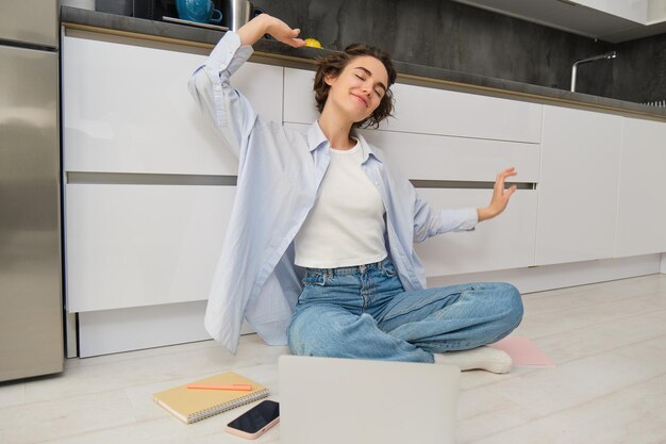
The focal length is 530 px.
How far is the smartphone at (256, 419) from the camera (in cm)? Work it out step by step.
Opposite edges: (230, 433), (278, 402)
Actual size across the view ≈ 11.8 cm
Size in the image = sqrt((278 - 230)^2 + (433 - 402)^2) = 57 px
Depth = focal length * actual size / size in the image = 530 * 11.8 / 57 = 109.7 cm
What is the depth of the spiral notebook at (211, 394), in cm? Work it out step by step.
Opposite edges: (167, 411), (260, 383)
Actual size across the view ≈ 21.7 cm
Size in the image = sqrt((260 - 167)^2 + (411 - 383)^2) = 97 px
Depth = focal length * actual size / size in the image = 530 * 21.7 / 97 = 118.6 cm
